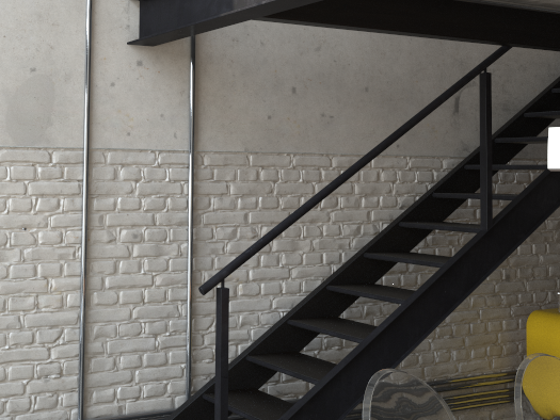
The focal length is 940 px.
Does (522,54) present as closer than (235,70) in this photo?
No

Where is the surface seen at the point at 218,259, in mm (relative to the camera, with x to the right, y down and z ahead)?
(-326, 257, 5010)

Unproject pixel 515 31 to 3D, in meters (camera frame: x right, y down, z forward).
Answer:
(1.17, -0.89, 4.67)

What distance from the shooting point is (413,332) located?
4.54m

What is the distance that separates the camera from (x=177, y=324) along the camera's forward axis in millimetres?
4899

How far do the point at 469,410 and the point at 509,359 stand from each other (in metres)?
0.43

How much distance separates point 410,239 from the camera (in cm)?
540

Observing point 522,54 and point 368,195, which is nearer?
point 368,195

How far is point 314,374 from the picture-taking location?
4.44 metres

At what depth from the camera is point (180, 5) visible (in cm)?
430

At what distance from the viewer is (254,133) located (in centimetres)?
509

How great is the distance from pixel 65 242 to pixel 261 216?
1106 mm

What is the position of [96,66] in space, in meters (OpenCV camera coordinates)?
(-0.91, -0.71, 4.60)

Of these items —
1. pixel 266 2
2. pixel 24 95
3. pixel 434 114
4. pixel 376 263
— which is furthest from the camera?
pixel 434 114

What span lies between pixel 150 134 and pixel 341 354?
169 centimetres

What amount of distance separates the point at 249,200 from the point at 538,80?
2.32m

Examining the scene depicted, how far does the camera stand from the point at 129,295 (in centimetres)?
475

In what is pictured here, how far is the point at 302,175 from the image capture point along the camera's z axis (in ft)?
17.3

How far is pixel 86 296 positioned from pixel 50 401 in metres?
0.51

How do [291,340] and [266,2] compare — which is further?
[291,340]

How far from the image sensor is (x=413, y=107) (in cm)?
567

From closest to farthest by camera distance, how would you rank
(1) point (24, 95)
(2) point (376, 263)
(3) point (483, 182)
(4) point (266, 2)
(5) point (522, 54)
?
(4) point (266, 2), (1) point (24, 95), (3) point (483, 182), (2) point (376, 263), (5) point (522, 54)

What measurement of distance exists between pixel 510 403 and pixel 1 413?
10.6 ft
